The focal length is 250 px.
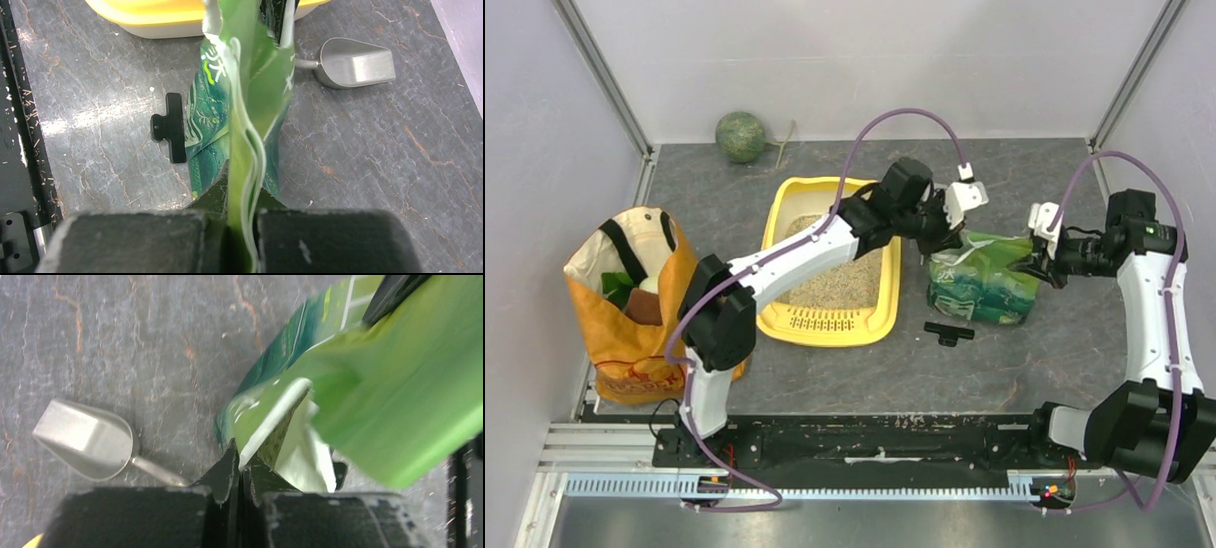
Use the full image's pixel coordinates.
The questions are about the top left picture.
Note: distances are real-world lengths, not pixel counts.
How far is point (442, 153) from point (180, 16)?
1.577 ft

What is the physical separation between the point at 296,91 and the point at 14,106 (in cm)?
39.7

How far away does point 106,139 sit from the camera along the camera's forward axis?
0.333 meters

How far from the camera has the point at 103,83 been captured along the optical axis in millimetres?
344

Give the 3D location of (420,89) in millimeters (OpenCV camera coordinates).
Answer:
(325, -87, 440)

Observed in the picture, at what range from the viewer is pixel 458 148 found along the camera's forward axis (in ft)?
1.426

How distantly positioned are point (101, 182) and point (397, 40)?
0.545m

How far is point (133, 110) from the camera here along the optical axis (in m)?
0.346

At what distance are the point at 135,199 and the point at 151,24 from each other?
0.734 ft

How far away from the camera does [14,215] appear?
29.4 cm

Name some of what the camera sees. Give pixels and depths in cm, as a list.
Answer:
- grey scoop (356,62): 40.8 cm

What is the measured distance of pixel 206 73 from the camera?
235mm

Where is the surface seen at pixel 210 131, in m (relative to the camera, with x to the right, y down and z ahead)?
(-0.029, -0.005, 0.240)

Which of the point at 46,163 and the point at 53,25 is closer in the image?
the point at 46,163

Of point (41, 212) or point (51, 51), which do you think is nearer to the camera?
point (41, 212)

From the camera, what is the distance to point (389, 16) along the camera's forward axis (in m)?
0.454

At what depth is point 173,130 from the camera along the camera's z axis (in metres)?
0.344

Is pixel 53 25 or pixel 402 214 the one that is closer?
pixel 53 25
